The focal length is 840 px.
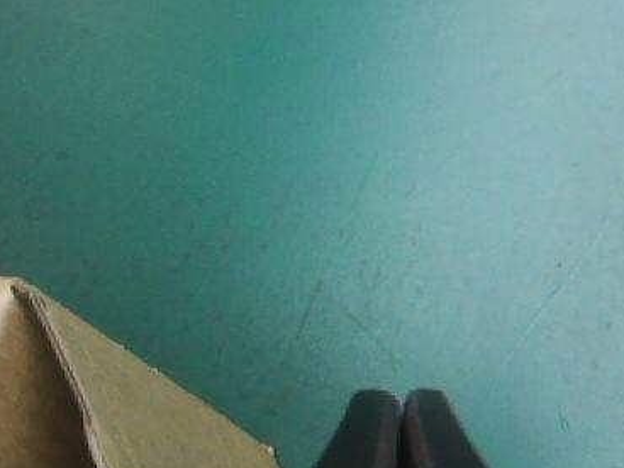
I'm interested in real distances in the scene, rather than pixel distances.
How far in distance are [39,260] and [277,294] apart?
9.4cm

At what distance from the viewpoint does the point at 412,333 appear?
30.5 centimetres

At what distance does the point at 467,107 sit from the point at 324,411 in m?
0.127

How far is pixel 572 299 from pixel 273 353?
111mm

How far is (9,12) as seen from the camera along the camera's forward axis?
36.3cm

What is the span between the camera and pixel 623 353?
11.40 inches

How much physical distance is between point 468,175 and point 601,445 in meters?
0.108

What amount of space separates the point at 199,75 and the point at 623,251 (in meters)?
0.179

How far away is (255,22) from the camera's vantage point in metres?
0.344

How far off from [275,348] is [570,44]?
6.40 inches

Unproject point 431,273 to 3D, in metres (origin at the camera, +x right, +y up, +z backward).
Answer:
(0.044, -0.015, -0.308)

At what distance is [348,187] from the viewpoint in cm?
32.2

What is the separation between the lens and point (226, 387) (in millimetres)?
313

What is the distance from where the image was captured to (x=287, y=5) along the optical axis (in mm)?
343

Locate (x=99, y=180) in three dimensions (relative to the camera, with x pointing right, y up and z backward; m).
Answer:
(-0.083, 0.021, -0.340)

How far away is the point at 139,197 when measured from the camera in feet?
1.100

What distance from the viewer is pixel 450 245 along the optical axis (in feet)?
1.016

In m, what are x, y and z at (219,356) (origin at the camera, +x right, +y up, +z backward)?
(-0.034, -0.046, -0.316)
